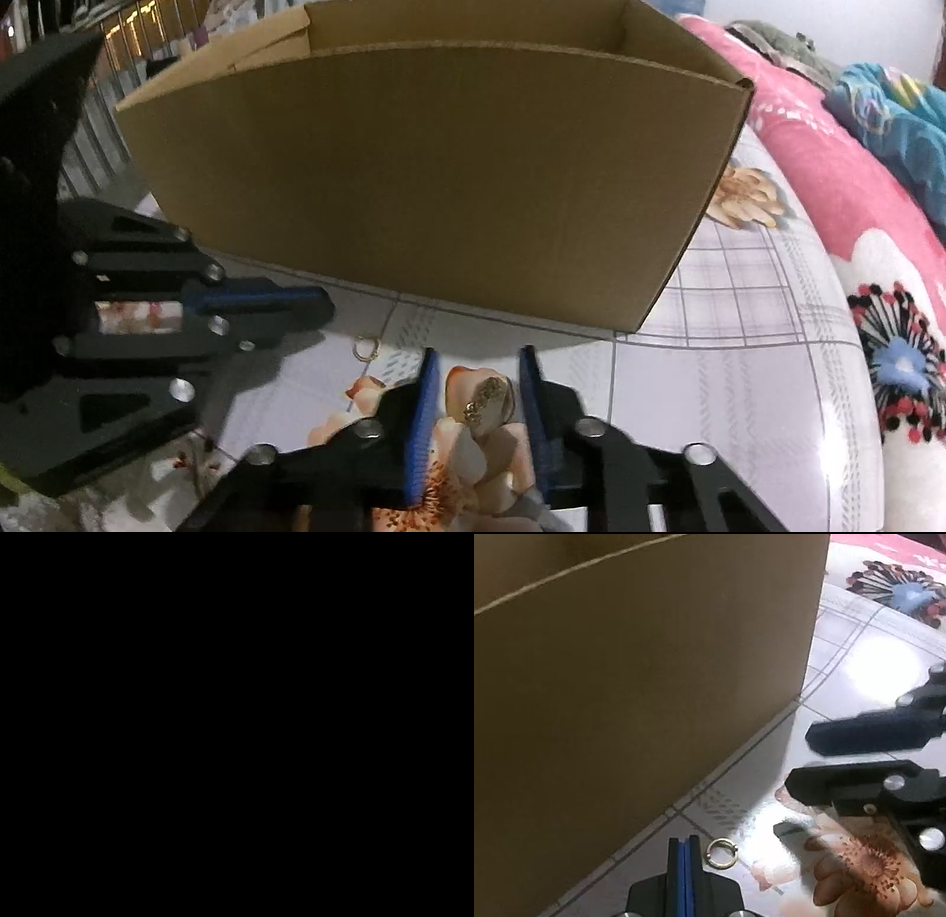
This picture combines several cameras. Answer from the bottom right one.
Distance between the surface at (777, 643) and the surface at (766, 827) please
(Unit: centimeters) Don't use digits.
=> Eight centimetres
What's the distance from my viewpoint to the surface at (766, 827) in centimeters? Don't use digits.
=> Fifteen centimetres
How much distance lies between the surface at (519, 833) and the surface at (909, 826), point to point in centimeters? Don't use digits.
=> Eleven centimetres
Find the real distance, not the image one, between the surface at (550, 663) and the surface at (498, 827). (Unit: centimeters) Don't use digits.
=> Five centimetres
